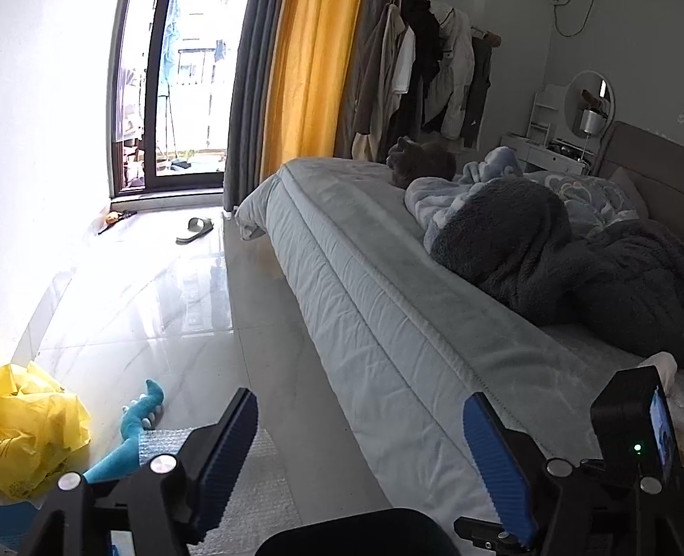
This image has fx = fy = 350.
Where in the image do you see the teal plush toy, and how far from the camera (in centimeters)?
[133, 429], 61.7 cm
Ranking the spot at pixel [526, 161] and the spot at pixel [514, 237] by distance from the camera, which comes out farther? Answer in a sentence.
Seen from the camera, of the spot at pixel [526, 161] and the spot at pixel [514, 237] the further one is the spot at pixel [526, 161].
what depth is the balcony door at
Answer in a sentence.
The estimated depth of the balcony door from the camera is 166.5 cm.
Is there a slipper in this image?
yes
